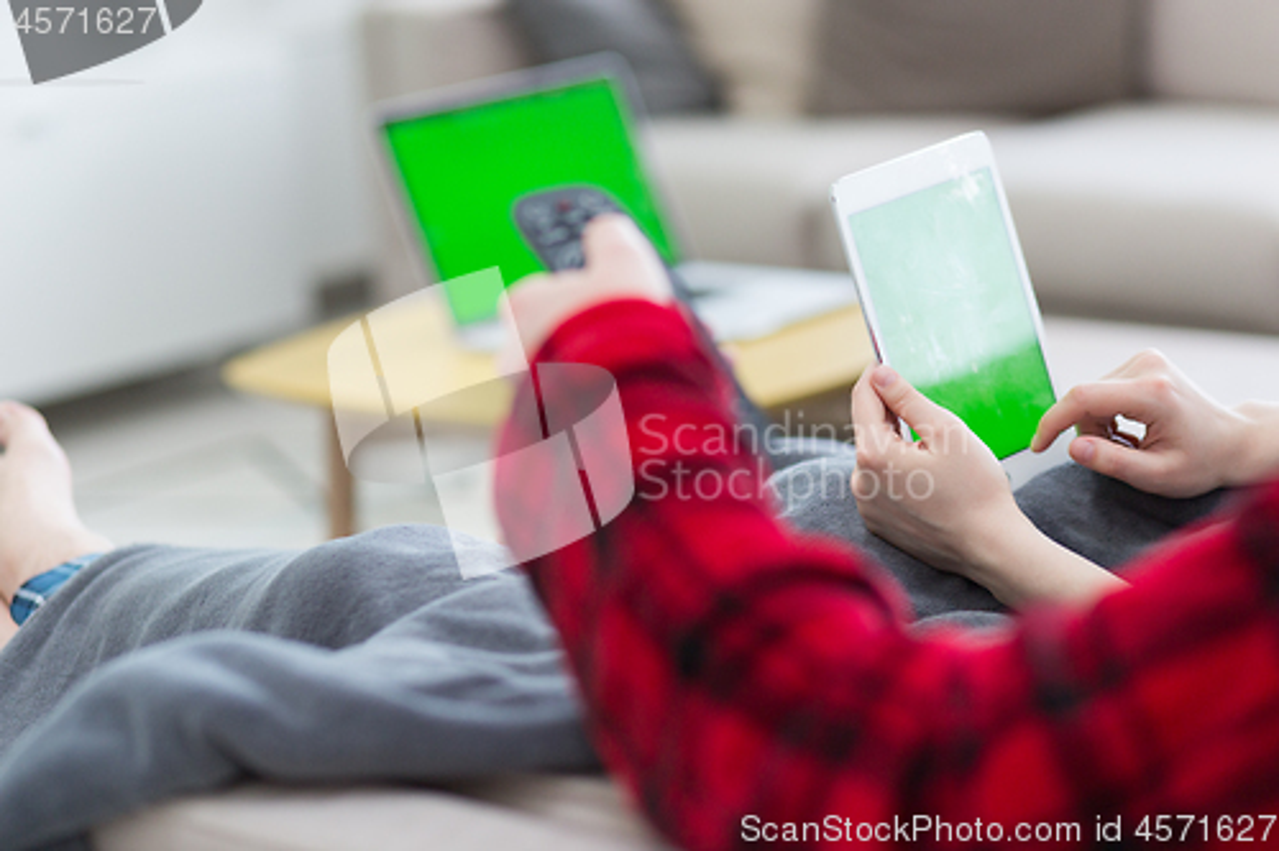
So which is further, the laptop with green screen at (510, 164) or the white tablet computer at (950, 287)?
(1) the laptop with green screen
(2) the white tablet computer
1
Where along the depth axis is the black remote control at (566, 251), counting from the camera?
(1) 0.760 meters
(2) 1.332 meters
2
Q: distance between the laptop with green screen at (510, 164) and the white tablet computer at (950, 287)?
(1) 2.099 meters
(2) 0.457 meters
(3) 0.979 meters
3
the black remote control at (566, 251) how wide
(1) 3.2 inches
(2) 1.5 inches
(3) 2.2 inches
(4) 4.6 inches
3
